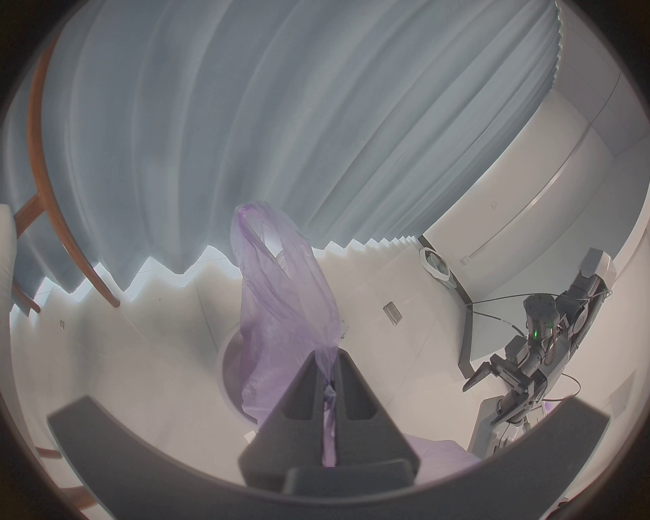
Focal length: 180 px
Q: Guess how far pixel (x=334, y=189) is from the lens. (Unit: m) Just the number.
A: 0.581
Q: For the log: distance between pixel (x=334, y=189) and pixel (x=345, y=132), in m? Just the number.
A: 0.191
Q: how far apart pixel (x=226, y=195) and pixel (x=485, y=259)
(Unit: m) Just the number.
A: 2.330
